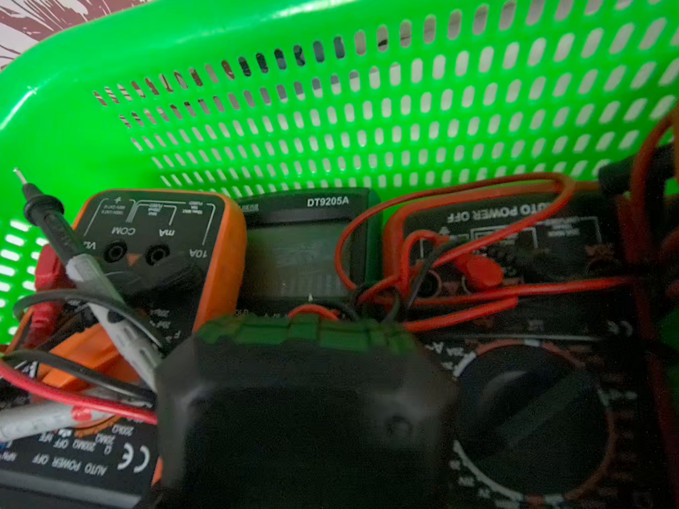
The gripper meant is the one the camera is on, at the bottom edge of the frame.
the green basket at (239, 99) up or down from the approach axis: up
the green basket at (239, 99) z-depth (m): 0.14
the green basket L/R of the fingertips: left
